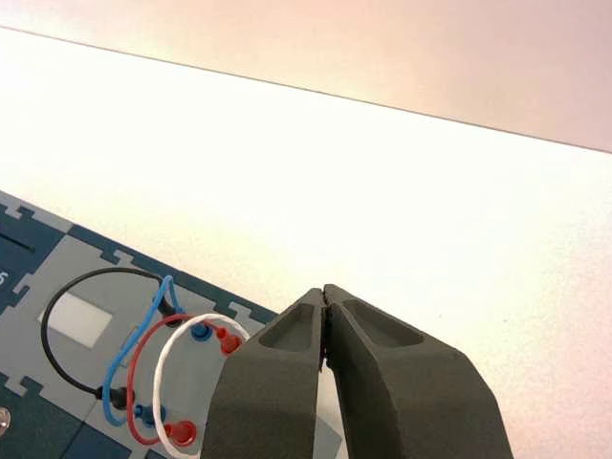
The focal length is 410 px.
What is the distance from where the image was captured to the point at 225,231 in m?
0.40

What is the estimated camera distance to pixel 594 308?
0.35 meters

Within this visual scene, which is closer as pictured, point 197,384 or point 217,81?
point 197,384

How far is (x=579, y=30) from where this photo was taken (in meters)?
0.33

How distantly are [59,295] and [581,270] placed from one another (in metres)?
0.43

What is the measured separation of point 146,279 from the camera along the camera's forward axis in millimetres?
288

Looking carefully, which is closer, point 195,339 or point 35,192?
point 195,339

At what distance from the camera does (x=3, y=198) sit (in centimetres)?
32.9

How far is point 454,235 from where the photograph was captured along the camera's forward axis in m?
0.39

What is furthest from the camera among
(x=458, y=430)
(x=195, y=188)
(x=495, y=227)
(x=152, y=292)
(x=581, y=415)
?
(x=195, y=188)

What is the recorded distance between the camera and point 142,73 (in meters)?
0.52

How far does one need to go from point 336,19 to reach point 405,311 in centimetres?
28.8

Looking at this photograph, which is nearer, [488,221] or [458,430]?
[458,430]

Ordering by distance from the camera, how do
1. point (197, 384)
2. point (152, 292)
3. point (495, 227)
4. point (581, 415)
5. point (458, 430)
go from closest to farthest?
point (458, 430) < point (197, 384) < point (152, 292) < point (581, 415) < point (495, 227)

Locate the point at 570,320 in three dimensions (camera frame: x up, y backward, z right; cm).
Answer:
(-7.7, -34.4, 22.3)

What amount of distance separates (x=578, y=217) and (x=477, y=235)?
9.9 centimetres

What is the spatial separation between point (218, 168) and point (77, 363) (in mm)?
242

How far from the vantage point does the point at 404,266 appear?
37.5 cm

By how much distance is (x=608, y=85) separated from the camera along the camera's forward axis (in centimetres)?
36.4

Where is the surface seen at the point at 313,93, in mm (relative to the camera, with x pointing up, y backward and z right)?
(164, -488, 8)

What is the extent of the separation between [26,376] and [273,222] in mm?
231

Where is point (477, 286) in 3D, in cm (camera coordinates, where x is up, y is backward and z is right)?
(-5.1, -36.3, 15.2)

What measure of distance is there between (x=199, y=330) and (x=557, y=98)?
1.277 feet
